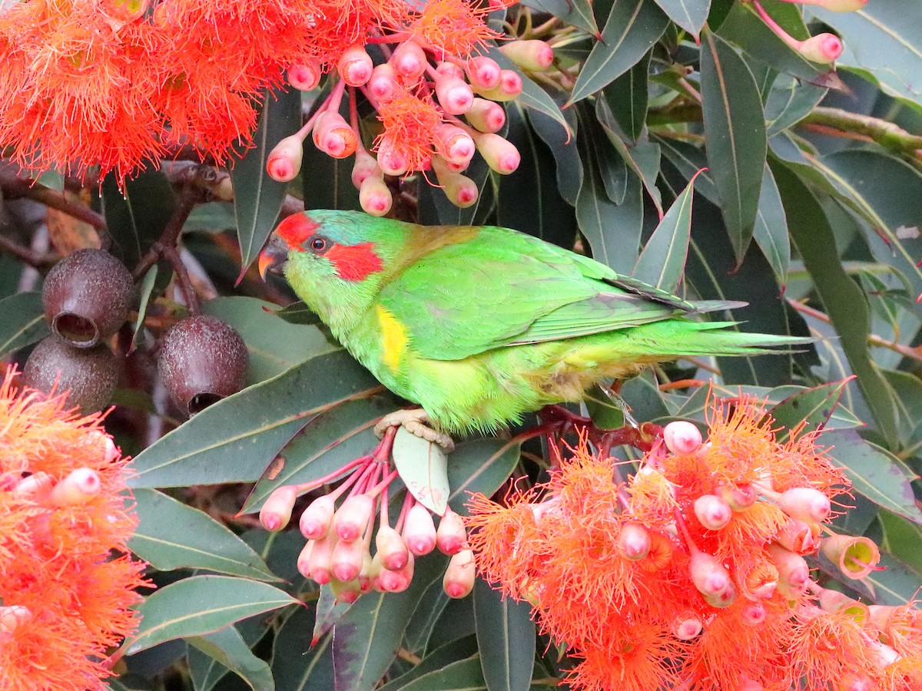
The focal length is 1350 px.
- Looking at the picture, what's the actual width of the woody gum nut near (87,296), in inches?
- 1.3 in
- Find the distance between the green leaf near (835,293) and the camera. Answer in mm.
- 566 mm
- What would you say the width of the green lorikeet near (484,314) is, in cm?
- 7.7 cm
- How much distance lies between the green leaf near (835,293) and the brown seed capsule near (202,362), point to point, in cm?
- 26.3 cm
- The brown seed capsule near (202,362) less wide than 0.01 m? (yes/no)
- no
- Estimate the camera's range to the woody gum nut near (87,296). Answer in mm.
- 498 mm
